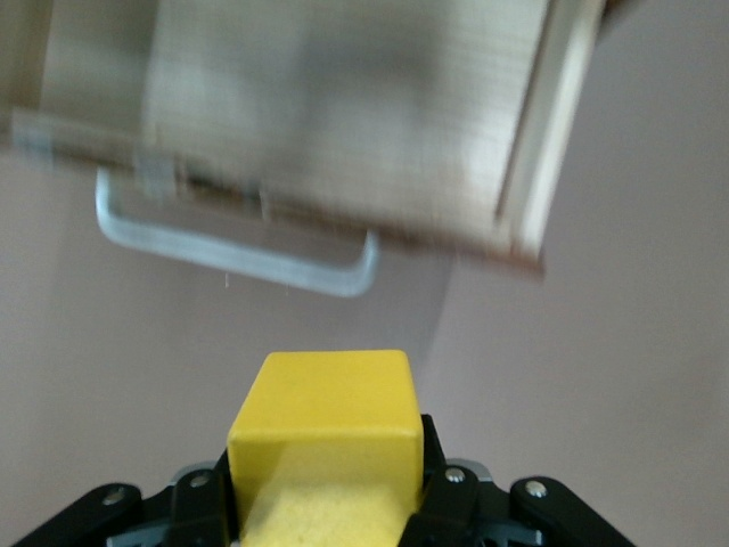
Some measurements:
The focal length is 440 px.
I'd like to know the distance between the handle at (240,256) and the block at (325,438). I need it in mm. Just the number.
156

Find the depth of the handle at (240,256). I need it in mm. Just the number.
243

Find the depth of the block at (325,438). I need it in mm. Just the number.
108

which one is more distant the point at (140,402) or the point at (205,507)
point at (140,402)

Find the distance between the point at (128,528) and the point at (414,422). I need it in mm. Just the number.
72

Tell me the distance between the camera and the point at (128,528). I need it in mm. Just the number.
103

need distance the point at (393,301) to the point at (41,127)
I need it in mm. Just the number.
275

